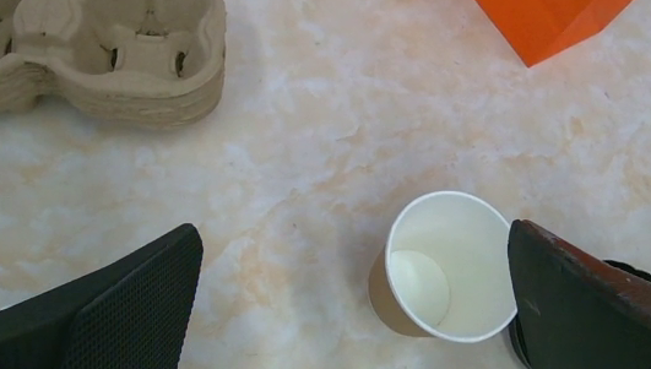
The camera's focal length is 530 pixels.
Query: Tell me by how much point (639, 34) is farther from the camera than point (48, 140). I need it in cm. Roughly is fine. Don't use digits.
Result: sixteen centimetres
Query: Can you tell how far point (330, 130) is from the camera? I need it in cm. Roughly is fine. Don't use digits.
Result: forty-three centimetres
Query: which of point (484, 178) and point (646, 340) does the camera see from farther away
Result: point (484, 178)
Query: How much further from the lens than point (453, 304) is point (497, 112)? I need it in cm. Roughly is fine. Don't use digits.
Result: eight centimetres
